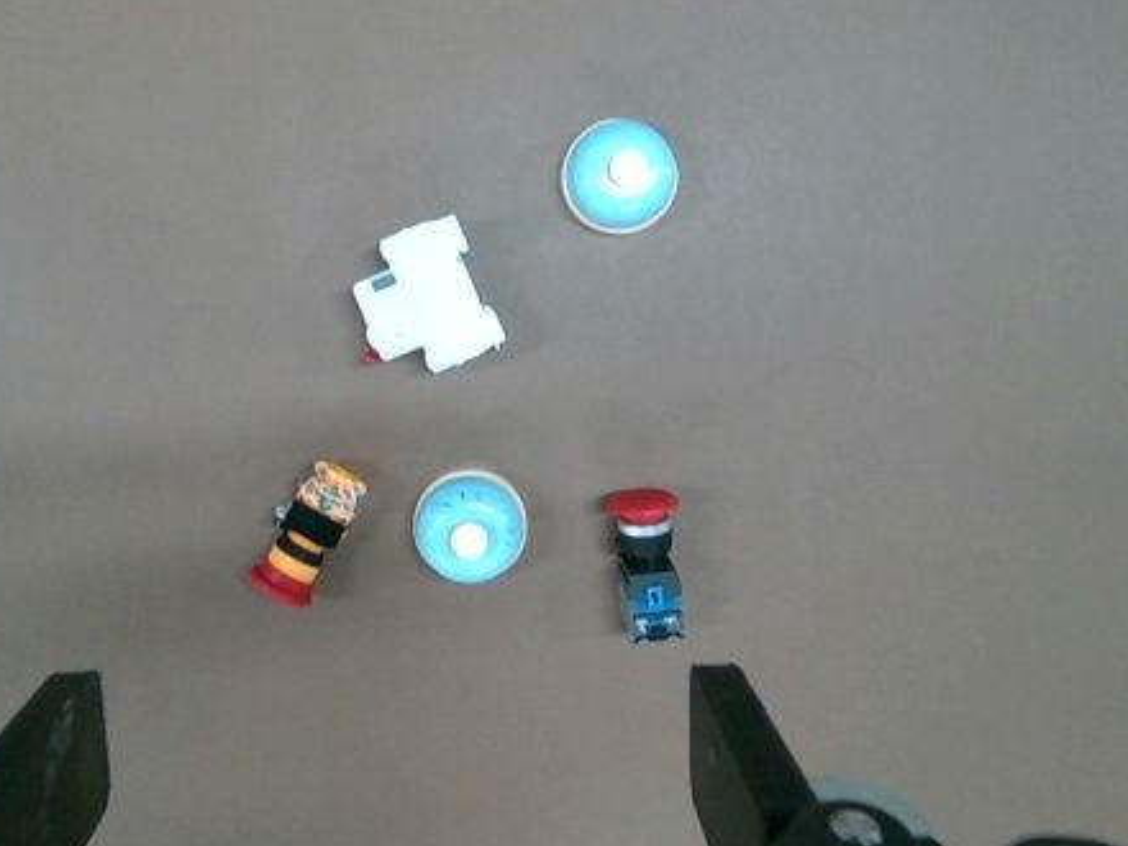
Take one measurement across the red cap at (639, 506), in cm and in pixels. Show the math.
Actual size ~ 3.8 cm
Opposite edges: (608, 506), (678, 506)
Apparent size = 678 - 608 = 70 px
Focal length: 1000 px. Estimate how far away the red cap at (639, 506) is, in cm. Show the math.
Distance from the camera = focal length * actual size / apparent size = 1000 * 3.8 / 70 = 54.3 cm
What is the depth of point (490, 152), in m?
0.563
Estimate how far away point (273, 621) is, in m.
0.573
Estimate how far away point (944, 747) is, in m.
0.572
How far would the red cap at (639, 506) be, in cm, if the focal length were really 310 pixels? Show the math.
Distance from the camera = focal length * actual size / apparent size = 310 * 3.8 / 70 = 16.8 cm
